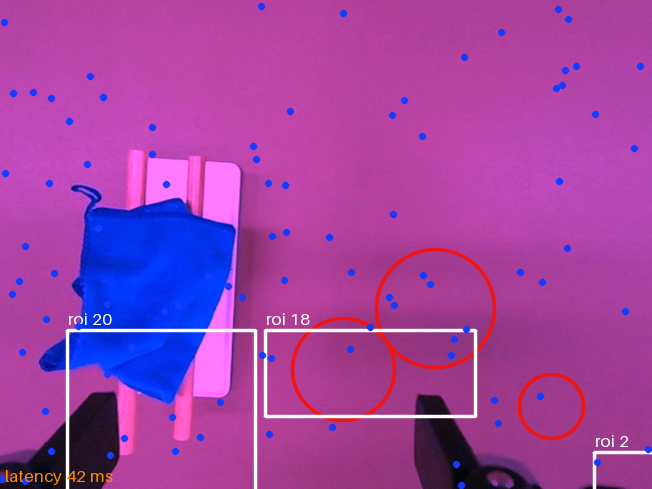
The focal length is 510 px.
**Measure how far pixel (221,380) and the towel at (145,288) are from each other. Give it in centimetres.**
About 20.1 cm.

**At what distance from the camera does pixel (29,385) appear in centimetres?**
About 50.7 cm.

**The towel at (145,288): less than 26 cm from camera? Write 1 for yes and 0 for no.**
0

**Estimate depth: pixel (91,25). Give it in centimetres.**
About 48.8 cm.

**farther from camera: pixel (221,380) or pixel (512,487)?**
Pixel (221,380).

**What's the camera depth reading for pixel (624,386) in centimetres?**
About 57.6 cm.

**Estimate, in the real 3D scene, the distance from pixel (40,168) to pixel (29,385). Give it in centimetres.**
About 22.5 cm.

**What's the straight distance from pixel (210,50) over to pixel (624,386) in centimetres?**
About 57.6 cm.

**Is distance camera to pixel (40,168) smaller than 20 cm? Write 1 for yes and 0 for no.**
0

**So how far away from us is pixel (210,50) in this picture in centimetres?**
About 50.2 cm.

